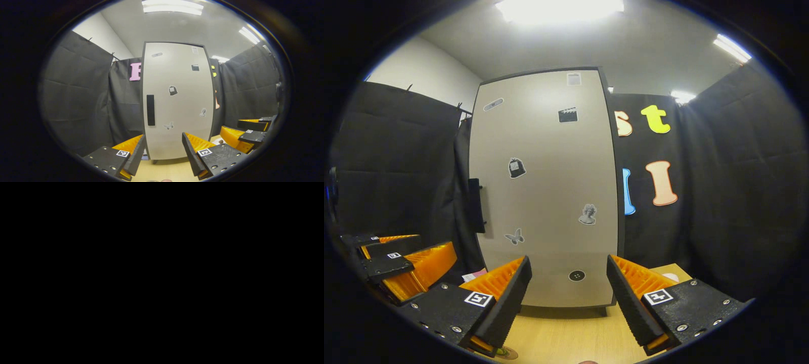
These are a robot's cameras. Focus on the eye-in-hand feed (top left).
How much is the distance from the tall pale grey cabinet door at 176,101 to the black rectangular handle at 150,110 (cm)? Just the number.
13.5
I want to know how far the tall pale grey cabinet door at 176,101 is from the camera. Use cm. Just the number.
38.2
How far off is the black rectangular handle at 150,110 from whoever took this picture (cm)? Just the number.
37.2
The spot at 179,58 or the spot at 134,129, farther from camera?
spot at 134,129
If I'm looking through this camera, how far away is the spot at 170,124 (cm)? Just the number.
36.8
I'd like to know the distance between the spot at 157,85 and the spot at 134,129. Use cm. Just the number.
87.6
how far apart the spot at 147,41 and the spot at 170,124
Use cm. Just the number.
58.3
